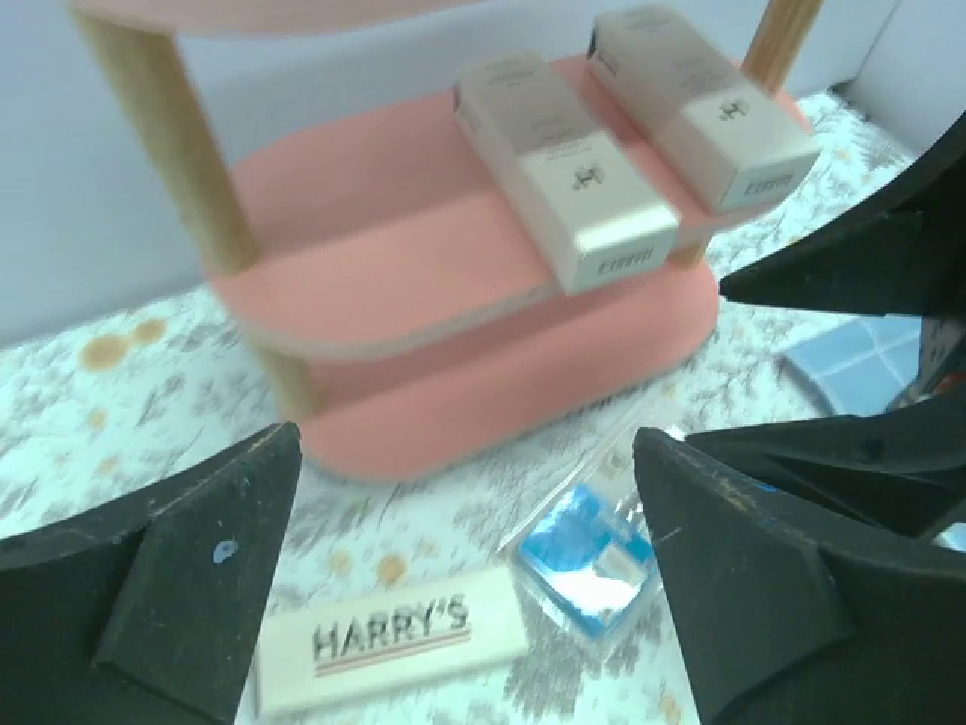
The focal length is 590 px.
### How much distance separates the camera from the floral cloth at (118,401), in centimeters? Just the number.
49.1

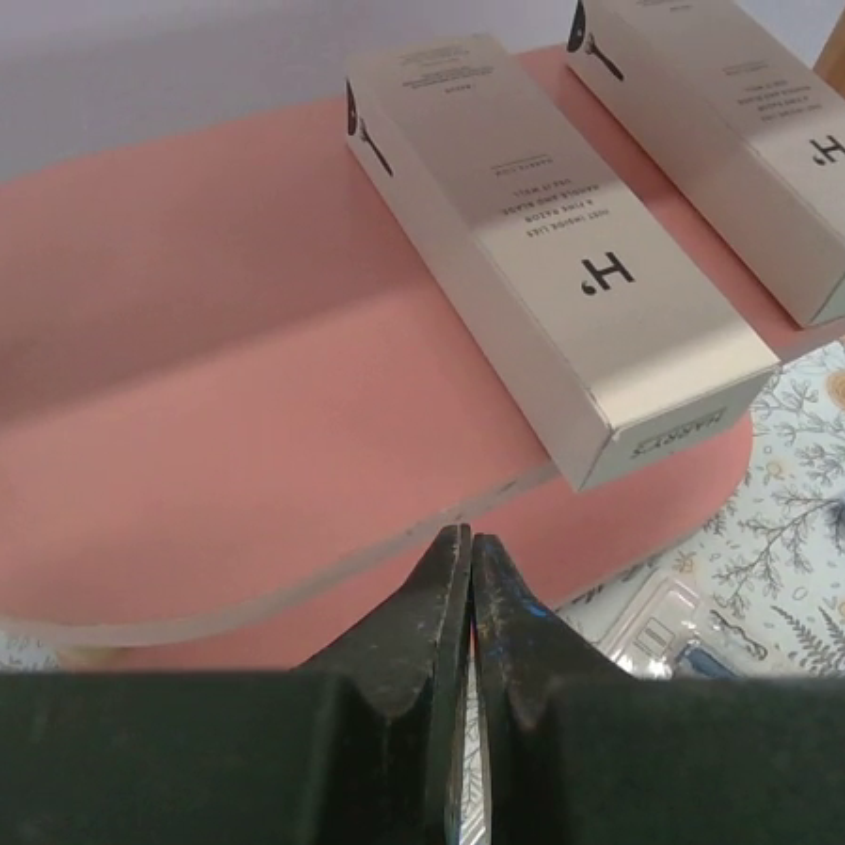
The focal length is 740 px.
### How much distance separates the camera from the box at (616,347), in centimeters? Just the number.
19.0

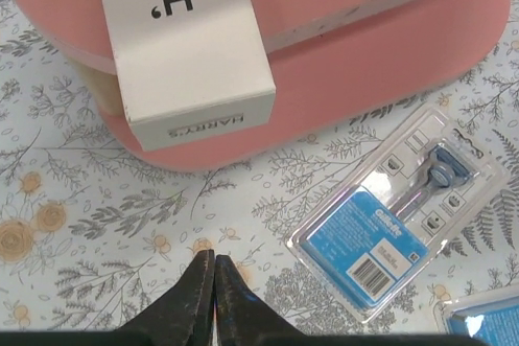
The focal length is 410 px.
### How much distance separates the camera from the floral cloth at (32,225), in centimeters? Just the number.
37.6

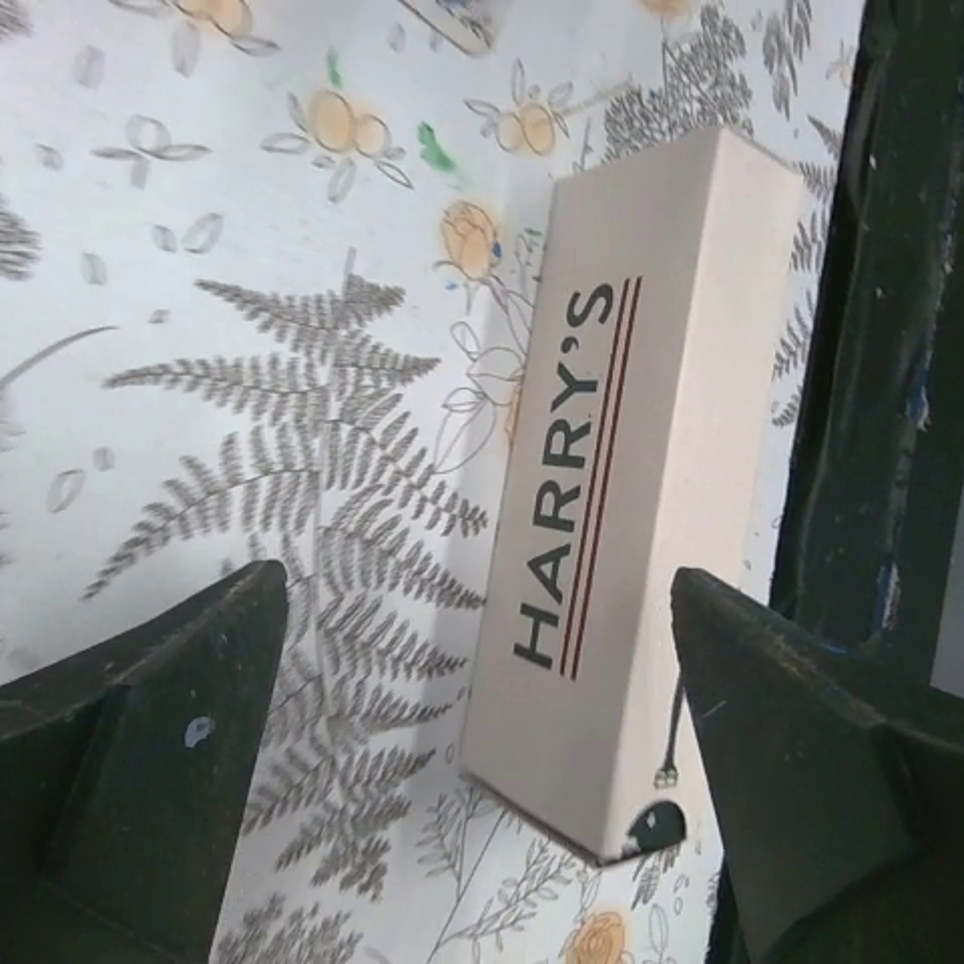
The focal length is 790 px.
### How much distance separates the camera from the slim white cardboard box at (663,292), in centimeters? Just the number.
17.8

